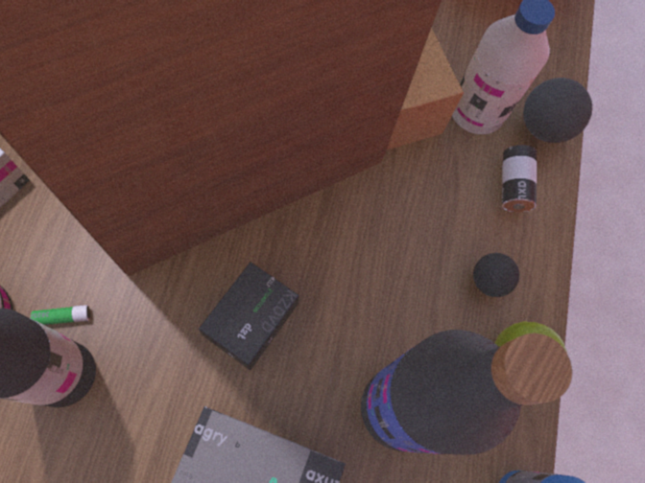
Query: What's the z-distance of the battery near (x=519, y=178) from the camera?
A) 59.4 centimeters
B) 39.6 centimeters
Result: A
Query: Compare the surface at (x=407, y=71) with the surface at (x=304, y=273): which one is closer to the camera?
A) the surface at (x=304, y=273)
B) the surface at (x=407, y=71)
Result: B
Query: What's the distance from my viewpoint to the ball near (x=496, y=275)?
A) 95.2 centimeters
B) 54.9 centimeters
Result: B
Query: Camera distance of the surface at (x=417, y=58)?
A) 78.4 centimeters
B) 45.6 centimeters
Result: B
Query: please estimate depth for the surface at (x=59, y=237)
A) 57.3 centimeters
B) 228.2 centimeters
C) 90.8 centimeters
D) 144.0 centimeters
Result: A
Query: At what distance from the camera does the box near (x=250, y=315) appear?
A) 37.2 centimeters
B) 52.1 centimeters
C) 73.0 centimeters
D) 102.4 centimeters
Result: B
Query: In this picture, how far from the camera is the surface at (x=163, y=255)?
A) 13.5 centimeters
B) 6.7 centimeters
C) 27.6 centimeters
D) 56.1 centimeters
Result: D
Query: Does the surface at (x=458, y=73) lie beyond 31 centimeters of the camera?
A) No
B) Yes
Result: B
